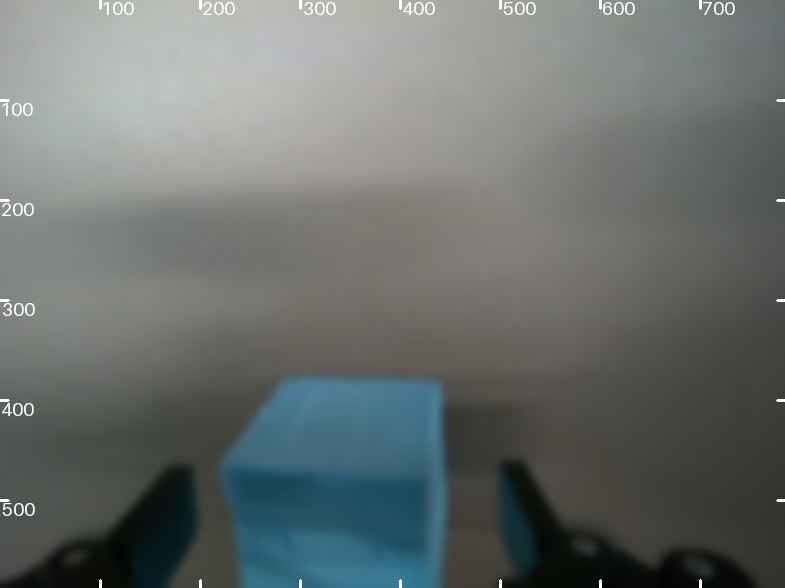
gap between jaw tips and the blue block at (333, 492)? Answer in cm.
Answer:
Around 3 cm, I'd say.
